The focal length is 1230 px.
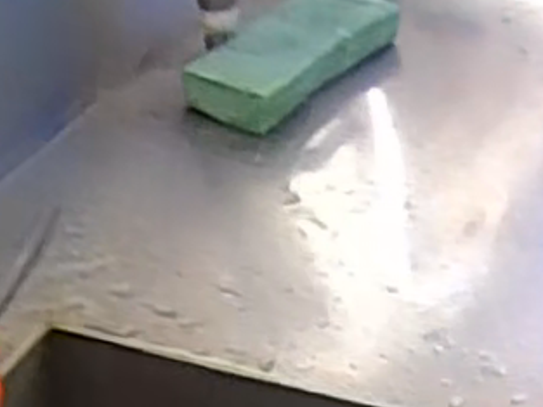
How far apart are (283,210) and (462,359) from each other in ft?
0.468

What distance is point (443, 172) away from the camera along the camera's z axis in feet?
2.065

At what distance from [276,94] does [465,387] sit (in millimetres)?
244

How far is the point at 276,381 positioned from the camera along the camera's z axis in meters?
0.500

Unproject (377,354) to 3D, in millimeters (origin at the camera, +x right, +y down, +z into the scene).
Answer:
(44, 62, 506)

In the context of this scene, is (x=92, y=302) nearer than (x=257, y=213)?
Yes

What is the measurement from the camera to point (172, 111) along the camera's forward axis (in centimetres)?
70.1

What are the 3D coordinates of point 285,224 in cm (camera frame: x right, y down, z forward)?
(0.7, 1.0, 59.7)

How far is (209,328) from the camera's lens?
1.739 ft

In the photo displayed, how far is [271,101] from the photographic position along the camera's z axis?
2.203 feet

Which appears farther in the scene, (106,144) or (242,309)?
(106,144)

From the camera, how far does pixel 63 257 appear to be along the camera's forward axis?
0.574 meters

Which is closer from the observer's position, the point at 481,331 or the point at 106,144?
the point at 481,331

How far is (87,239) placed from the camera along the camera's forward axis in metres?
0.587

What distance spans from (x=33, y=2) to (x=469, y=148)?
261 mm

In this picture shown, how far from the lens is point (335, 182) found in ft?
2.071

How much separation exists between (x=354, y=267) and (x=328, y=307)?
3.3 cm

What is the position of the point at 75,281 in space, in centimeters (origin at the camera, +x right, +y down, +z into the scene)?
(-9.0, 3.6, 56.1)

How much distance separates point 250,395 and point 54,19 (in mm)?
299

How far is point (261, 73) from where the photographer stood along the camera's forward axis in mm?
690

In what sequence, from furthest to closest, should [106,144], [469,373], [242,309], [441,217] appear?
[106,144]
[441,217]
[242,309]
[469,373]

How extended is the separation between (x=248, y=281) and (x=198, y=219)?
0.063 m

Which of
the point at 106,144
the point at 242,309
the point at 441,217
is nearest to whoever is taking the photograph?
the point at 242,309
